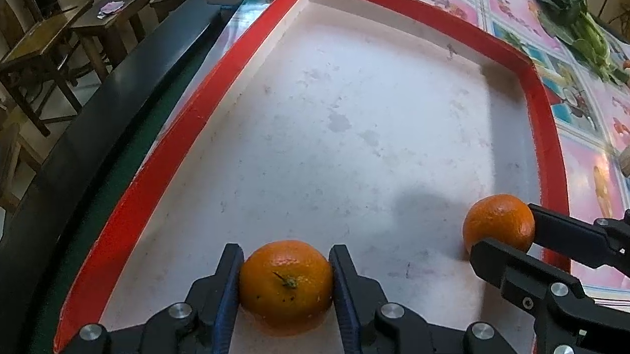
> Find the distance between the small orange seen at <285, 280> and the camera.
About 8.8 cm.
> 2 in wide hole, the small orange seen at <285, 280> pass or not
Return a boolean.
True
